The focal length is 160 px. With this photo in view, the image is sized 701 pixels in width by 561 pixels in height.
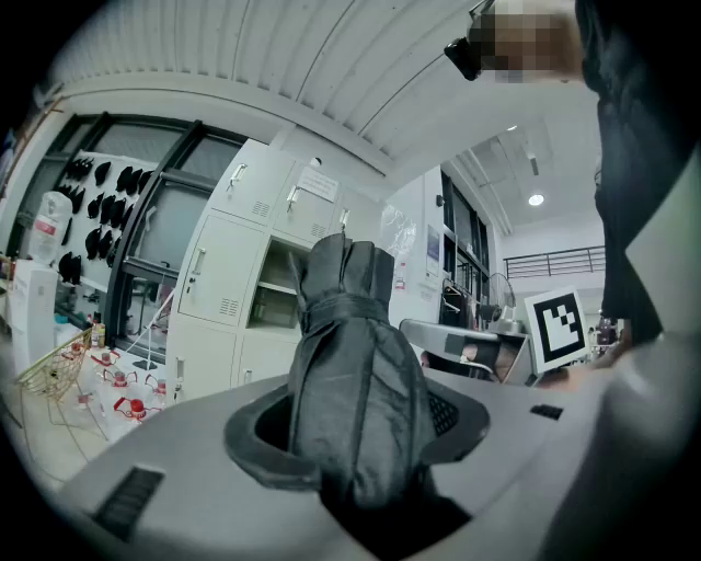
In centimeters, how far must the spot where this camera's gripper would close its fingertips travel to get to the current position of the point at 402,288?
103.5

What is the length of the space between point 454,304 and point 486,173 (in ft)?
14.010

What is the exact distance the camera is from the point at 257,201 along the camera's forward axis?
0.658 m

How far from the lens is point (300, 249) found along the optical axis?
2.571 ft

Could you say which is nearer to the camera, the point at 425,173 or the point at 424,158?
the point at 424,158

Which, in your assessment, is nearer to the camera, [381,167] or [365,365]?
[365,365]

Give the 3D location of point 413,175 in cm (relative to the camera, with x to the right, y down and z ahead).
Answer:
(68.3, -116.9, 159.3)

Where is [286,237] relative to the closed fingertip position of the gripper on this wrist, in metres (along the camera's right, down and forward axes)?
(-0.311, -0.256, 0.611)

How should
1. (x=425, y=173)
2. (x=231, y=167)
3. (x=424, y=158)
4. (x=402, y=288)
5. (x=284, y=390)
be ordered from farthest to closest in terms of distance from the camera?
(x=425, y=173) → (x=424, y=158) → (x=402, y=288) → (x=231, y=167) → (x=284, y=390)

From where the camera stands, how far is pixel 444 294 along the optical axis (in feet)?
7.128

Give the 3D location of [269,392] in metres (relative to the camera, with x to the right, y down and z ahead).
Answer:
(-0.042, 0.057, 0.070)

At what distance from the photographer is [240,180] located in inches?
24.20

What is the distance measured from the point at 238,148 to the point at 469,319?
11.713 ft

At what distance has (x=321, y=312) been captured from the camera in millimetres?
100

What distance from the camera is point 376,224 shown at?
3.324 ft

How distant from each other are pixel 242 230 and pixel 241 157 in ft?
1.323

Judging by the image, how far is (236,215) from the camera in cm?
60.6

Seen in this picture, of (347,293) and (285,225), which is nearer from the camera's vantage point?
(347,293)

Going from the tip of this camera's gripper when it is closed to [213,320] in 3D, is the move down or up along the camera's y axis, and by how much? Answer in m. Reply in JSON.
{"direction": "down", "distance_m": 0.104}

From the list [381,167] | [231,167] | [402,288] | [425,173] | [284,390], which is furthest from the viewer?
[425,173]

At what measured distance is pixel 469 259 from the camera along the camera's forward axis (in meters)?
3.615

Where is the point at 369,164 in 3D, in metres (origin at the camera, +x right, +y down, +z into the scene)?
(0.202, -1.327, 1.655)

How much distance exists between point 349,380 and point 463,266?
14.315ft

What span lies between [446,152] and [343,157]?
1.027m

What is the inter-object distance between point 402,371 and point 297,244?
2.494ft

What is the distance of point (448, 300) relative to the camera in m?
2.105

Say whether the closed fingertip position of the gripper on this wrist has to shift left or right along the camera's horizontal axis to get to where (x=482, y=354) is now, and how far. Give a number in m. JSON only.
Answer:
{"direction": "right", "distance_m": 0.106}
